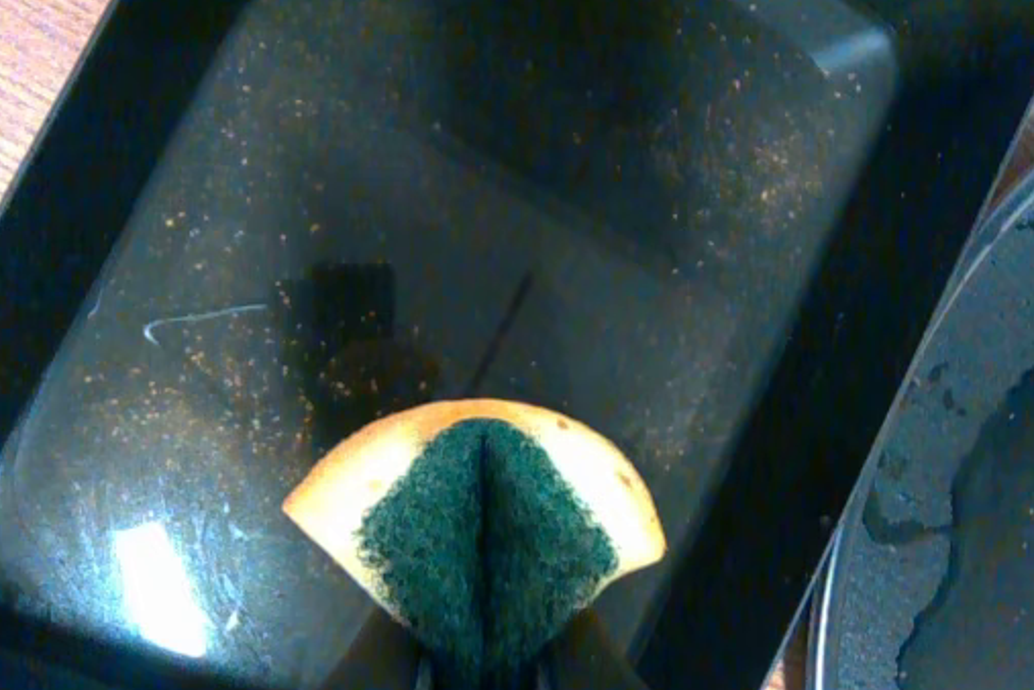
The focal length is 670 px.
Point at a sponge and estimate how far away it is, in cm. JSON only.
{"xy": [478, 509], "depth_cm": 7.9}
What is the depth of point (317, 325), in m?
0.16
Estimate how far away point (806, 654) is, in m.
0.19
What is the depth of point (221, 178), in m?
0.16
